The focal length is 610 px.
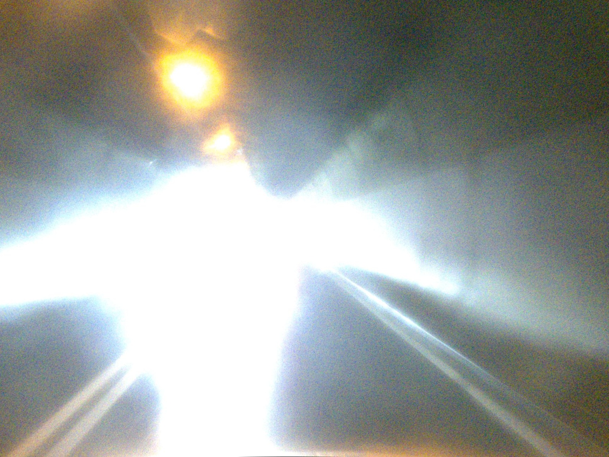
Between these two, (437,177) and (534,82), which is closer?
(534,82)

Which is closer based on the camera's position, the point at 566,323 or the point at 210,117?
the point at 566,323

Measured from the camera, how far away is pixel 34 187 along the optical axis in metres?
16.9

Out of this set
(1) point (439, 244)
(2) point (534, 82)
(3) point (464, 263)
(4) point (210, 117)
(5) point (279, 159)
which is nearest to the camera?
(2) point (534, 82)

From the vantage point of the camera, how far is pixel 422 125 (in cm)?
1433

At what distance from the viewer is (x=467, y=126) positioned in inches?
448

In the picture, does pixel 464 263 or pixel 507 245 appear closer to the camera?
pixel 507 245

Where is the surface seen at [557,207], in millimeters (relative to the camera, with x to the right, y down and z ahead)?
(3240, -258, 7967)

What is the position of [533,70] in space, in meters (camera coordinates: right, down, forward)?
(3.09, -2.03, 8.37)

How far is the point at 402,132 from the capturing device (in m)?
15.9

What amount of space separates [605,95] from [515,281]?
3.28 metres

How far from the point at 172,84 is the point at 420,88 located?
6.03 metres

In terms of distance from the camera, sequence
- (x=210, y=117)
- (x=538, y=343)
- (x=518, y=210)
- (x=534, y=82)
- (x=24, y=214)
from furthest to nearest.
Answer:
(x=210, y=117) → (x=24, y=214) → (x=518, y=210) → (x=534, y=82) → (x=538, y=343)

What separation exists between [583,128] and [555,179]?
0.96 m

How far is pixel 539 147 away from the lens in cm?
839

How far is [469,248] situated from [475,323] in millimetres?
3097

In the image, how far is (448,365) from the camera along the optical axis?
6.87 metres

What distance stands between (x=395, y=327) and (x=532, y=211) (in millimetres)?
2608

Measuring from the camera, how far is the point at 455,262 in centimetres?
1237

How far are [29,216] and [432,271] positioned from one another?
1129 centimetres

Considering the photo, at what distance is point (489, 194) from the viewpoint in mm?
10360

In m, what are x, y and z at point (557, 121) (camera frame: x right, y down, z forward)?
(3.20, -1.29, 7.85)

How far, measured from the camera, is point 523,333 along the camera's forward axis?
7.78 metres
